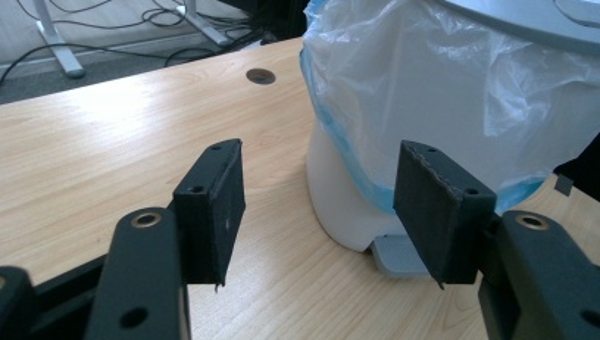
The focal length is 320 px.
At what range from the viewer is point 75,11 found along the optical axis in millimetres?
1804

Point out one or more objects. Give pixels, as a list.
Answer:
- clear plastic liner (443, 81)

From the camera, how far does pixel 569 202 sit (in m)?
0.452

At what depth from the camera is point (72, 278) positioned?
6.7cm

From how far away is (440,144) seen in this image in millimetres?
186

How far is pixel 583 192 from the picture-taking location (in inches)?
19.65

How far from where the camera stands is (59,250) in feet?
0.907

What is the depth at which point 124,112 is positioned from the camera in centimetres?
41.0

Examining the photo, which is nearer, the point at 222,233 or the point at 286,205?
the point at 222,233

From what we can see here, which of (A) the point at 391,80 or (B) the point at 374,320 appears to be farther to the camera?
(B) the point at 374,320

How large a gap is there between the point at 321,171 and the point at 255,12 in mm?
1880

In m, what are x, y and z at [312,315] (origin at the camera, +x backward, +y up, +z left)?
(-0.279, -0.128, -0.011)

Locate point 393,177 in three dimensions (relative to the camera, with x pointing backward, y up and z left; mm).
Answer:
(-215, -5, -63)

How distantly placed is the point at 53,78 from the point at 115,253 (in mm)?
1732

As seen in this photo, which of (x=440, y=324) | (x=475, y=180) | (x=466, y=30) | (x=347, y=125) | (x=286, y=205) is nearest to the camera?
(x=475, y=180)

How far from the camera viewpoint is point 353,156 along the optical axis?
0.768 feet

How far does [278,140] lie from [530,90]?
0.991 ft

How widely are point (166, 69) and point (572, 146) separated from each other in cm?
49.9
